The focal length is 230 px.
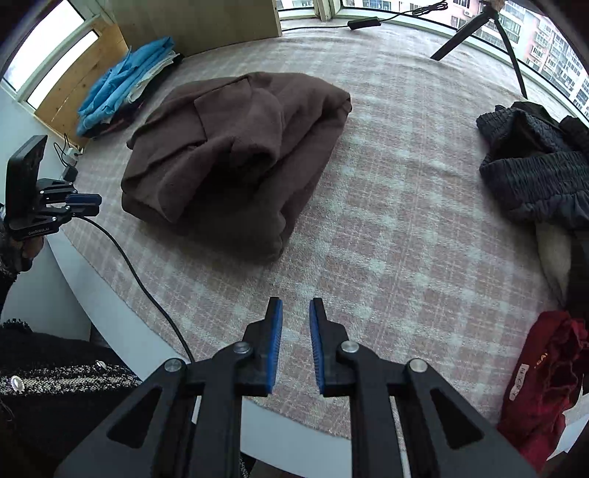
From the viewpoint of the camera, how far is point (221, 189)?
18.1 centimetres

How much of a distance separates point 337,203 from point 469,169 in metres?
0.149

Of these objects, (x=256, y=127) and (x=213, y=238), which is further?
(x=213, y=238)

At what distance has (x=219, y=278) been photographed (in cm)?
19.9

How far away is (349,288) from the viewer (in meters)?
0.168

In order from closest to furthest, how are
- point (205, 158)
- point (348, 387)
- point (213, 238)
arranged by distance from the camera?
point (348, 387) < point (205, 158) < point (213, 238)

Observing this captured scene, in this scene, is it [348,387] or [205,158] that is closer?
[348,387]

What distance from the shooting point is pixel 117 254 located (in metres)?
0.243

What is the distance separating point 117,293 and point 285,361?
23.9cm

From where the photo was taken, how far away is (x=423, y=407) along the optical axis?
4.7cm

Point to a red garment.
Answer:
(540,378)

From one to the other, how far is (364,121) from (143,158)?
240mm

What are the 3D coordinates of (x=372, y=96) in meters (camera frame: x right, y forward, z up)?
(0.094, 0.218, 0.179)

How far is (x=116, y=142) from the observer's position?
34.9 centimetres

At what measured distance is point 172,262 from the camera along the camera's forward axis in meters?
0.217

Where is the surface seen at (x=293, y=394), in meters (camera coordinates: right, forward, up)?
(-0.001, 0.153, -0.120)

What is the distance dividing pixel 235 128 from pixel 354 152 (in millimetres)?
114

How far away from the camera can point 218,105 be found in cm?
17.2
